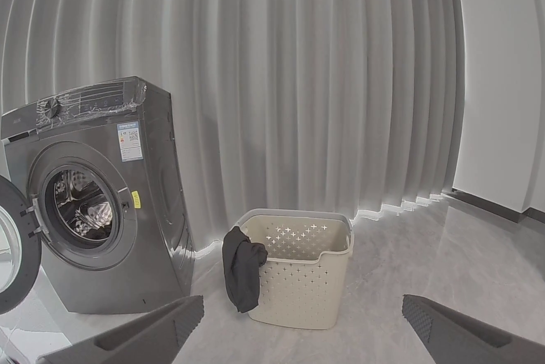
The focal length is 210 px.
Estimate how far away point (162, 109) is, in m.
0.718
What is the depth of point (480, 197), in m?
1.619
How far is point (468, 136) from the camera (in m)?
1.649
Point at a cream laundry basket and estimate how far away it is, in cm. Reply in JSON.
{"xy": [304, 286], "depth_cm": 60.2}
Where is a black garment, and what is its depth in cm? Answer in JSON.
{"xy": [243, 270], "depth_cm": 54.8}
